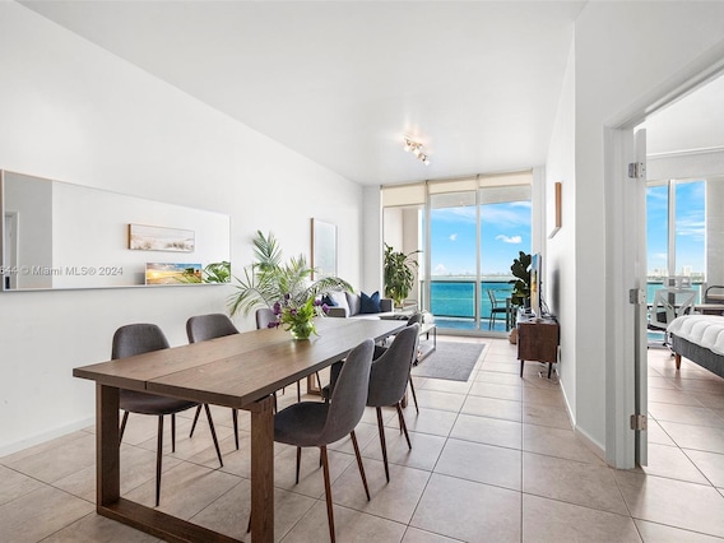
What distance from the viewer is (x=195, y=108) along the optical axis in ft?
11.9

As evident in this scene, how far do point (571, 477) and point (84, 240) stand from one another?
365 centimetres

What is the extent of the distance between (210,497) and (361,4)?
10.1 ft

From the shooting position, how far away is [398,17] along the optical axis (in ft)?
8.01

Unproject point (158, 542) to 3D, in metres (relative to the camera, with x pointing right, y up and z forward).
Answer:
(-0.89, -1.19, 1.58)

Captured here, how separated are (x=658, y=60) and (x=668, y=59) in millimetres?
78

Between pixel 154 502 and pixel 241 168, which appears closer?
pixel 154 502

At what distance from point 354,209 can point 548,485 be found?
5.77 meters

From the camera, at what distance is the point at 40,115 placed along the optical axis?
2484 millimetres

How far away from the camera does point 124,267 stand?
2.96 m

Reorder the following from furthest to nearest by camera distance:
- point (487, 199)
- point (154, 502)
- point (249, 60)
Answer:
point (487, 199) → point (249, 60) → point (154, 502)

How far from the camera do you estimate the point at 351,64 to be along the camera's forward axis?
3014 millimetres

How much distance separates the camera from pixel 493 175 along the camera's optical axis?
6.41 metres

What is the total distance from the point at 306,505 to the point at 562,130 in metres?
3.69

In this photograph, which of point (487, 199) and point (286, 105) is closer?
point (286, 105)

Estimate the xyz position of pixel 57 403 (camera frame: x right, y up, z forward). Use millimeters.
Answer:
(-2176, -946, 2580)

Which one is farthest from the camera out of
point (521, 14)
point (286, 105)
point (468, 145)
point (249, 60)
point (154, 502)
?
point (468, 145)

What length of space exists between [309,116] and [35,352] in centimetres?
325

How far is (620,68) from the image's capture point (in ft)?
6.69

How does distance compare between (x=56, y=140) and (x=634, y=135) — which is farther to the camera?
(x=56, y=140)

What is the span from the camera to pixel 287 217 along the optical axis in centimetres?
506

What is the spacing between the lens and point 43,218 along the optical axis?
8.17ft

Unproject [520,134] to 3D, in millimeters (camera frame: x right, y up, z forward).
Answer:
(2071, 1783, 4598)
